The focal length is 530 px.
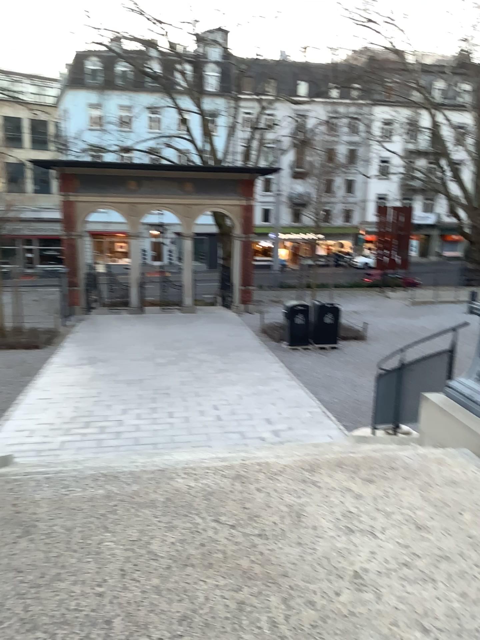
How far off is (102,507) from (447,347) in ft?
10.6

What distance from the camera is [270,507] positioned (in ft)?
9.47

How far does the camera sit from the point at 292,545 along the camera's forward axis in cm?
256

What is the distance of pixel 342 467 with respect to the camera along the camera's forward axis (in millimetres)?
3354

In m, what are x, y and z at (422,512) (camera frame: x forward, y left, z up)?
(2.87, -0.99, -1.08)

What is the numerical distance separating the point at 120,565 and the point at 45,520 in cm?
59

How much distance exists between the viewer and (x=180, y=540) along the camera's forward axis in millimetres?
2582

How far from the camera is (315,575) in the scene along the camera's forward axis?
2346 mm

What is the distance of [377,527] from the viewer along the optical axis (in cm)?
272

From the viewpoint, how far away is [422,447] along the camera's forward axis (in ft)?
12.2

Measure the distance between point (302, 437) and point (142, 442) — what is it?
1.22 metres

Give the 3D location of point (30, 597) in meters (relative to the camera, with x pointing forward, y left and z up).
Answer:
(2.18, 0.86, -1.17)

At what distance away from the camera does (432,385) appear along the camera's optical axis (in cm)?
453

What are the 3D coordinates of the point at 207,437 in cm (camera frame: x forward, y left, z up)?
(390, 23, -92)

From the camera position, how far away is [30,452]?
3547mm

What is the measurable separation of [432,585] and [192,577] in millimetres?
1040
